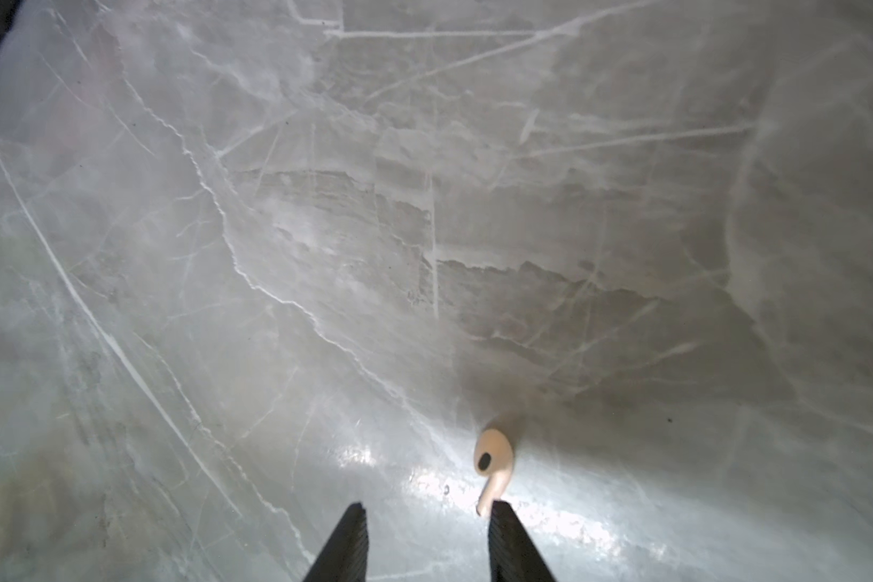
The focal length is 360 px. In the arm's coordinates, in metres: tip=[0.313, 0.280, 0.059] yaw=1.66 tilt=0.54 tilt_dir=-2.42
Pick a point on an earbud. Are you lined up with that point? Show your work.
Earbud: pixel (492, 455)
Spot straight below the gripper: (463, 454)
Gap right in the picture: about 0.012 m
Gap up in the picture: about 0.003 m
Picture right, in the arm's axes = (cos(yaw), sin(yaw)) = (cos(1.66), sin(1.66)) = (-0.089, 0.996)
Picture up, in the arm's axes = (-sin(yaw), cos(yaw)) = (-0.996, -0.089)
Move = gap right * picture right + gap up * picture up = 0.012 * (-0.089, 0.996) + 0.003 * (-0.996, -0.089) = (-0.004, 0.012) m
New position = tip + move = (0.313, 0.280) + (-0.004, 0.012) = (0.309, 0.292) m
Length of the move = sqrt((-0.004)^2 + 0.012^2) = 0.013 m
Lined up (within 0.02 m)? 0.013 < 0.02, so yes
